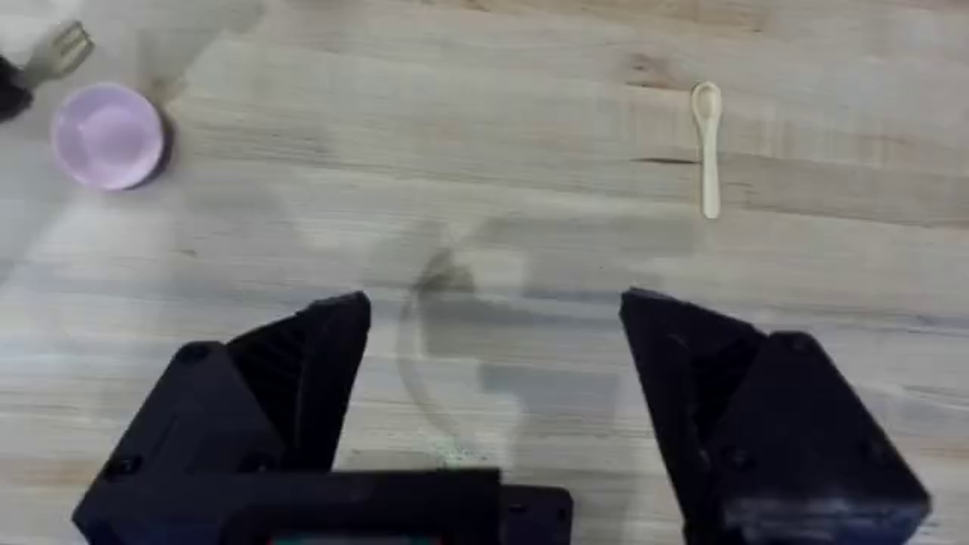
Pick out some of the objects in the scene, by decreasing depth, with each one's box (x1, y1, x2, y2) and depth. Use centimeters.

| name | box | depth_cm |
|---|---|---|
| beige plastic spoon | [690, 82, 722, 220] | 45.3 |
| pink bowl | [51, 83, 165, 191] | 41.5 |

